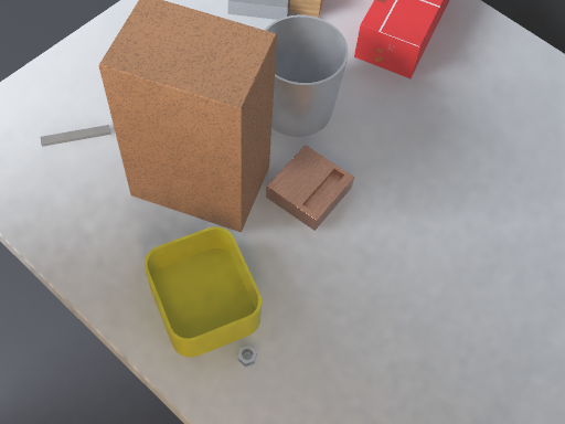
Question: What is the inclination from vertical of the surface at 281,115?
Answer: 4 deg

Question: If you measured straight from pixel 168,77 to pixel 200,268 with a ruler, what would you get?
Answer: 22 centimeters

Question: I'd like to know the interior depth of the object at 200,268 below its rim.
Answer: 4 centimeters

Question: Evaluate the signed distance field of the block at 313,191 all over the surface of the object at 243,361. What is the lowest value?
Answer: 14 centimeters

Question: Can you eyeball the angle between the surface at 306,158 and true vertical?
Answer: 90 deg

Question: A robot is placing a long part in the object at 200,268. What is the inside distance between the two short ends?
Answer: 9 centimeters

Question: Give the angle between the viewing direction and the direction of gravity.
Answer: 30 deg

